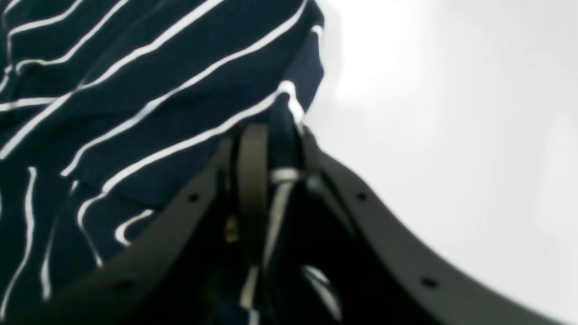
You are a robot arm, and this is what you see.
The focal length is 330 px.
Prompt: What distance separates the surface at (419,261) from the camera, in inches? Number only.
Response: 2.5

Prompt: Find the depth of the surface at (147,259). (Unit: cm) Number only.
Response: 6.2

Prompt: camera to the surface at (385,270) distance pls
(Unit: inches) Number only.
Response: 2.4

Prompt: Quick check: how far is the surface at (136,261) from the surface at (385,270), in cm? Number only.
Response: 4.7

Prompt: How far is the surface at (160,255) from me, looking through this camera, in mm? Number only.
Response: 63

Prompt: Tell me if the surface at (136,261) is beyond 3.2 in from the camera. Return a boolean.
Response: False

